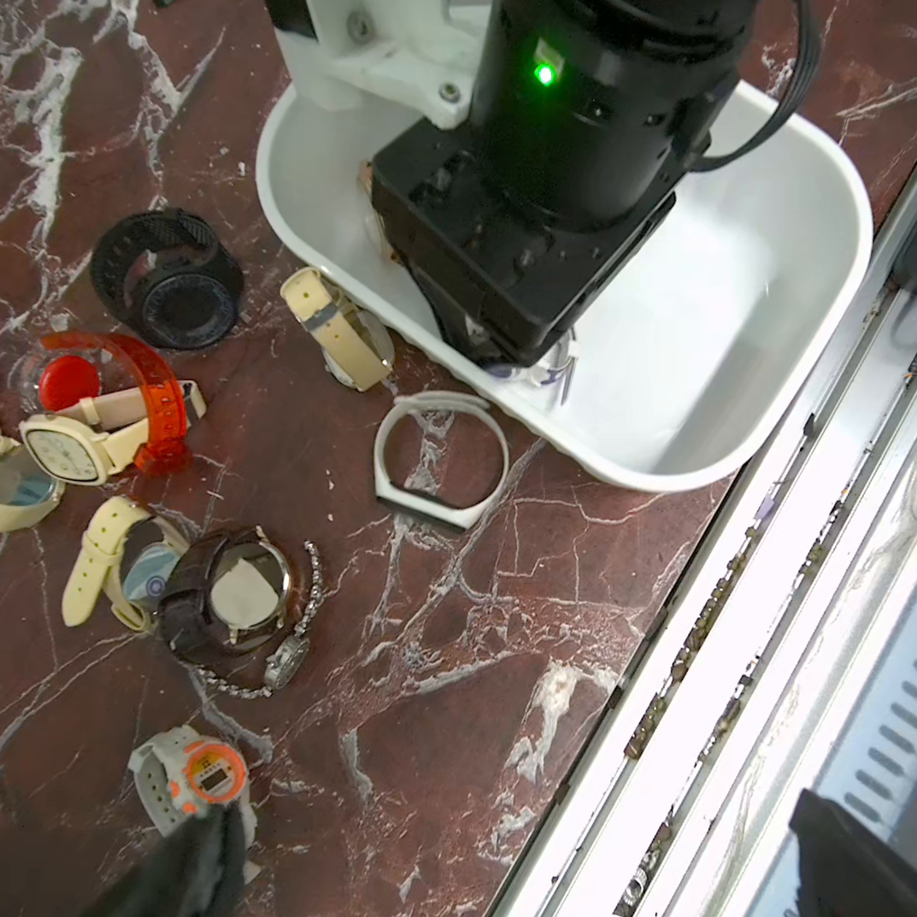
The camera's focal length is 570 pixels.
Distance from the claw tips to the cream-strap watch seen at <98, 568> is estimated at 218 mm.
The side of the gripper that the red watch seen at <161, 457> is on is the left.
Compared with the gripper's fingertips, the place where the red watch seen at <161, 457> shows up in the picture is higher.
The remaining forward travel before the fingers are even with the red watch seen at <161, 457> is 189 mm.
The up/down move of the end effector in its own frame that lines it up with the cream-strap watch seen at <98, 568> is 39 mm down.
